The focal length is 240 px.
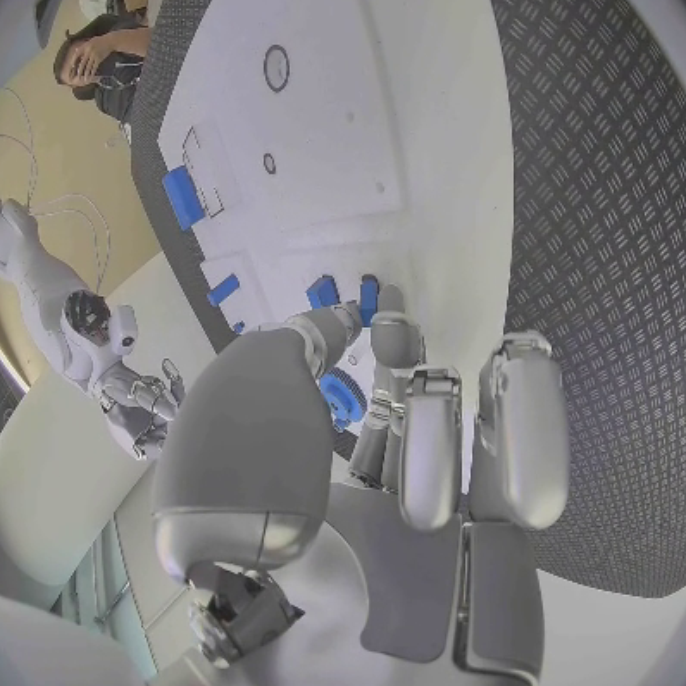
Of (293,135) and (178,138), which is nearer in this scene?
(293,135)

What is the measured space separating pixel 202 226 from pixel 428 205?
301 mm

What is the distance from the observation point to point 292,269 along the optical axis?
7.43 inches

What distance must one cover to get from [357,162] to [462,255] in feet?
0.209

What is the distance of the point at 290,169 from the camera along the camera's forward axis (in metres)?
0.132

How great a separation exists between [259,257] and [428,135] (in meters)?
0.177

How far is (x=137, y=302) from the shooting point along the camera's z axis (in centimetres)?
112.3

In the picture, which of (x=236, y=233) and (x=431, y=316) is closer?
(x=431, y=316)

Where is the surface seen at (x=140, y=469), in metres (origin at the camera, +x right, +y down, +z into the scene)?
(-1.176, 0.580, 0.968)

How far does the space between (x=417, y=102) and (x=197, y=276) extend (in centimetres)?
47.5

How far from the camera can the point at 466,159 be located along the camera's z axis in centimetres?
8.0

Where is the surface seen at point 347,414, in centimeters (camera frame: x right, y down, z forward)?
(0.4, 5.8, 23.3)

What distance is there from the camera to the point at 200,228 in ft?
0.918

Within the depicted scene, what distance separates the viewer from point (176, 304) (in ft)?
4.181

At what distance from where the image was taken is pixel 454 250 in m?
0.104

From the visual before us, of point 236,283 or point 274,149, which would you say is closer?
point 274,149

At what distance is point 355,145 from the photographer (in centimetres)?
10.1

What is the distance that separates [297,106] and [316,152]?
0.083 ft

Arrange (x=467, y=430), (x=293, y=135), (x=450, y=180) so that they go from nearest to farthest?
(x=450, y=180), (x=293, y=135), (x=467, y=430)

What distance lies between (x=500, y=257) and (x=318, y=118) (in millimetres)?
107

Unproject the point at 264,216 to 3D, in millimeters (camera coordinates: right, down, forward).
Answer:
(-64, -84, 175)

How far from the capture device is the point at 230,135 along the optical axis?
0.485 ft

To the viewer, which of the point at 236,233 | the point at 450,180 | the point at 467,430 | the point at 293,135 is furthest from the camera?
the point at 236,233
